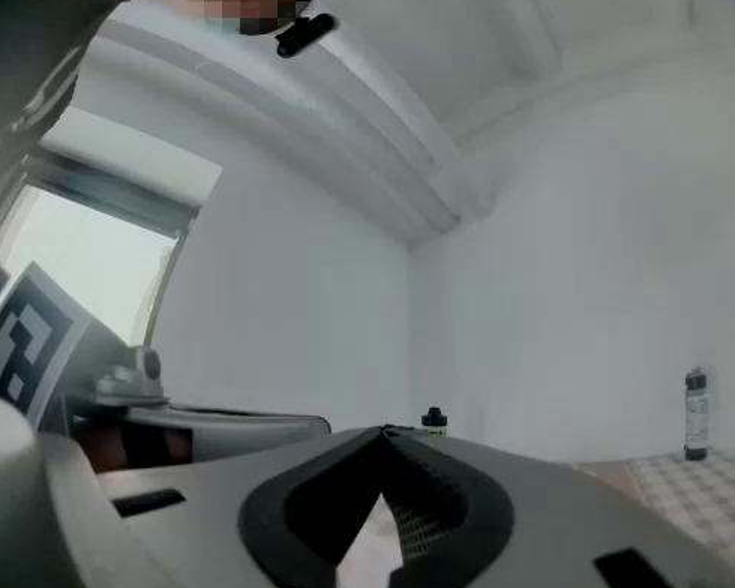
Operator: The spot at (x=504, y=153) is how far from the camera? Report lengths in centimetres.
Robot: 107.9
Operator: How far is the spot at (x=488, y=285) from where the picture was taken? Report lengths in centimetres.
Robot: 94.8
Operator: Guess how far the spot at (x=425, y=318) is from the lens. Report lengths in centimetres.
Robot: 115.0
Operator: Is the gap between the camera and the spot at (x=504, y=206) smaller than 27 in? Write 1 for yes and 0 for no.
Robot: 0
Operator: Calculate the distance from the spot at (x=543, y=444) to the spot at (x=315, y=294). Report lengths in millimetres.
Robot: 1003
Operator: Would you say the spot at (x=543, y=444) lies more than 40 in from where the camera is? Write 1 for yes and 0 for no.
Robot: 0
